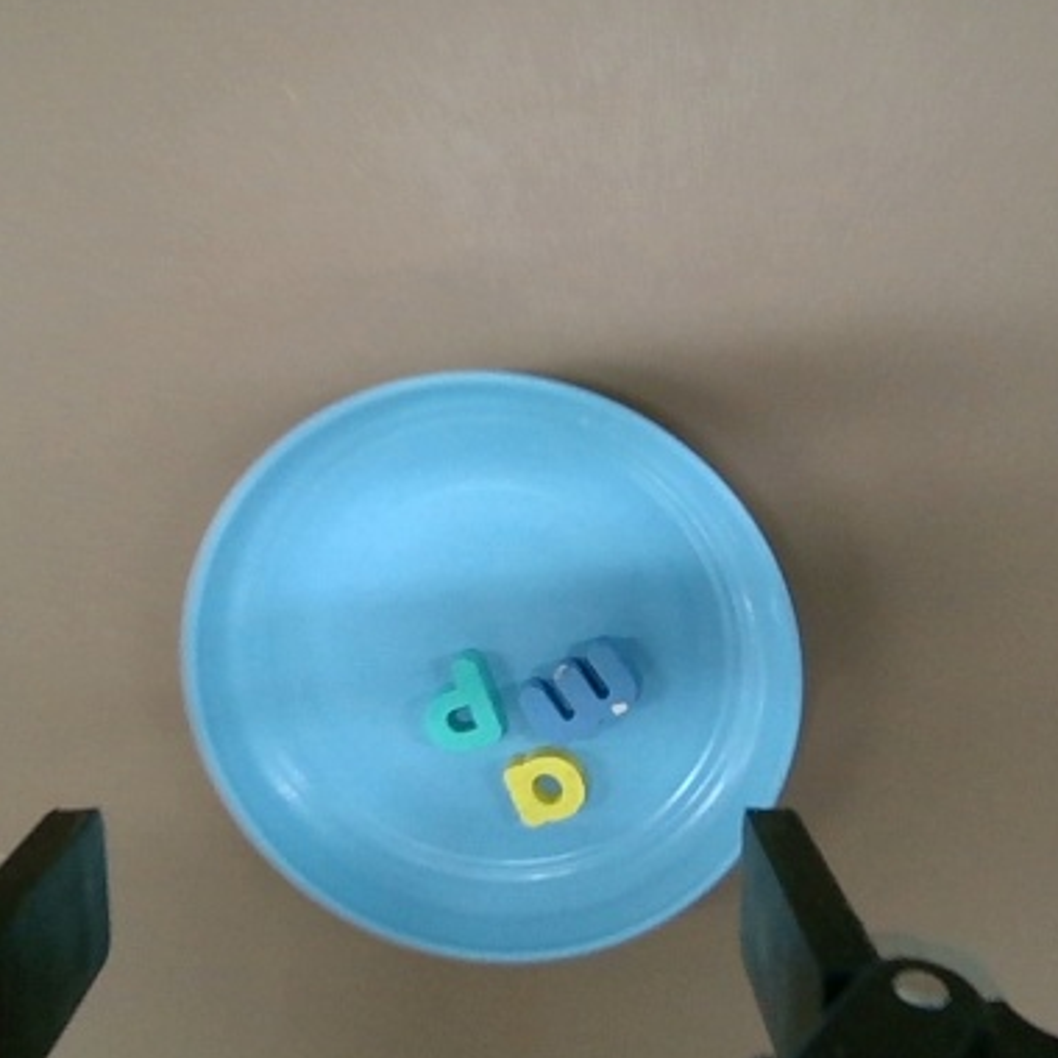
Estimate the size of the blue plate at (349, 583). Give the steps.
Real size ≈ 19.6 cm
Opposite edges: (185, 668), (803, 668)
Size in pixels = 803 − 185 = 618 px
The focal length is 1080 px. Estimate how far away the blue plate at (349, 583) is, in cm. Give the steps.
Depth = focal length × real size ÷ size in pixels = 1080 × 19.6 ÷ 618 = 34.3 cm
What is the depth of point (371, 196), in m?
0.345
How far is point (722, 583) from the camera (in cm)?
34.2
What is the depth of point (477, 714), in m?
0.356
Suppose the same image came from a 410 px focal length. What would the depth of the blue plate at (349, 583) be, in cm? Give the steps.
Depth = focal length × real size ÷ size in pixels = 410 × 19.6 ÷ 618 = 13.0 cm
